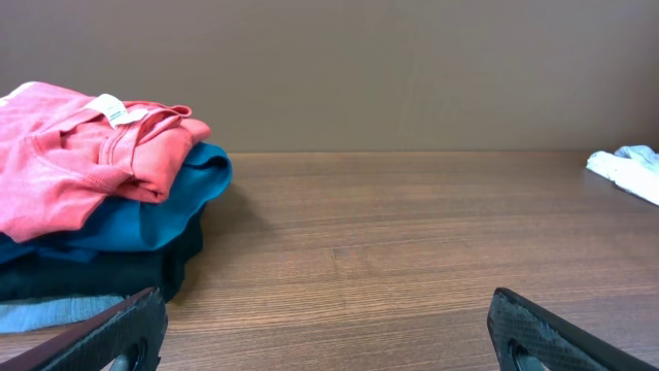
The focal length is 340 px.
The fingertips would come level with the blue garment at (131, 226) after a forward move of 15.1 cm.
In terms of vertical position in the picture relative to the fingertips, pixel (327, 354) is further down.
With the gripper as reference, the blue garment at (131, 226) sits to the left.
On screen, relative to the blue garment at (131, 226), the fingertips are lower.
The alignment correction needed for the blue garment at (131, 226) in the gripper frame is 15.7 cm left and 7.2 cm down.
